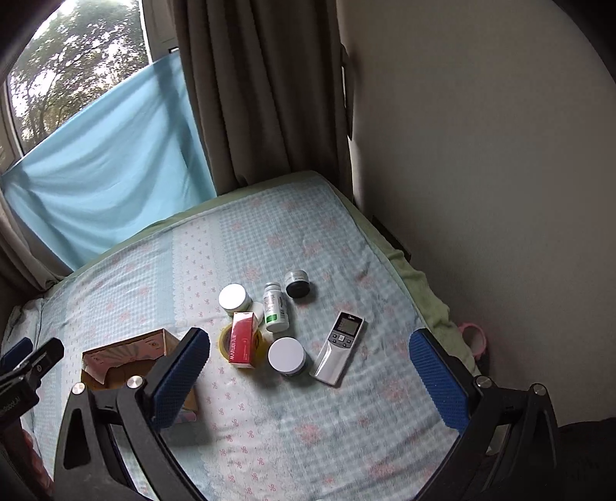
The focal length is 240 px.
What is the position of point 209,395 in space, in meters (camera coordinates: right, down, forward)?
(-0.199, 0.283, 0.395)

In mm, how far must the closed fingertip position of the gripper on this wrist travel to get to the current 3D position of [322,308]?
393

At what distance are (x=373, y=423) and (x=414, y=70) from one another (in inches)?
31.79

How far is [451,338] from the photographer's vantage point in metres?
0.41

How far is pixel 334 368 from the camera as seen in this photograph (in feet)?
1.38

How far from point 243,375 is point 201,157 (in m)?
0.86

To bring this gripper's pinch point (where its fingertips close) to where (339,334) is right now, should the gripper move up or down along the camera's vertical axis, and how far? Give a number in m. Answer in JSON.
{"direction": "down", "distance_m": 0.120}

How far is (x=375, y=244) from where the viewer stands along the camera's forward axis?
62.3 cm

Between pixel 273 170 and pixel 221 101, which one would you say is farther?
pixel 273 170

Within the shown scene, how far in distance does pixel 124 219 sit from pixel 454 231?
4.149 feet

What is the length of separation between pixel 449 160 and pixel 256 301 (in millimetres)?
588

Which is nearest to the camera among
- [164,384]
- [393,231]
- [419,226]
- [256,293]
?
[164,384]

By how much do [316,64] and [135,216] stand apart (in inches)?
38.57

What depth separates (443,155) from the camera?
48.7 cm

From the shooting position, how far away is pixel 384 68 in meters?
0.51

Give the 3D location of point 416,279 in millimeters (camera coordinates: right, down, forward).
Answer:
(270, 54, 535)

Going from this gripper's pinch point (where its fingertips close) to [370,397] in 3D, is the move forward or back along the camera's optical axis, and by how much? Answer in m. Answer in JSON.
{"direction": "forward", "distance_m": 0.244}

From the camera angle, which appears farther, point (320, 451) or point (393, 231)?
point (393, 231)

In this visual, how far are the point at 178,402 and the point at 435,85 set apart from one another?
0.67 meters

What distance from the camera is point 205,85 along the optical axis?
57.3cm

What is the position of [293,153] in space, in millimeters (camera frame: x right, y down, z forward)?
(-52, -421, 889)

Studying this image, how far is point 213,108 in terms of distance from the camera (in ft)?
2.14

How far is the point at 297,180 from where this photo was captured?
33.34 inches

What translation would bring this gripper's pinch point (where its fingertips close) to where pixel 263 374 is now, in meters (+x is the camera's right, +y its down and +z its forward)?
(-0.087, 0.195, 0.295)

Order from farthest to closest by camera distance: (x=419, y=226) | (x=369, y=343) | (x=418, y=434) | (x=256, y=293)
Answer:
(x=419, y=226)
(x=256, y=293)
(x=369, y=343)
(x=418, y=434)

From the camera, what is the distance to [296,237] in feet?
2.16

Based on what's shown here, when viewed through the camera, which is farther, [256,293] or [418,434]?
[256,293]
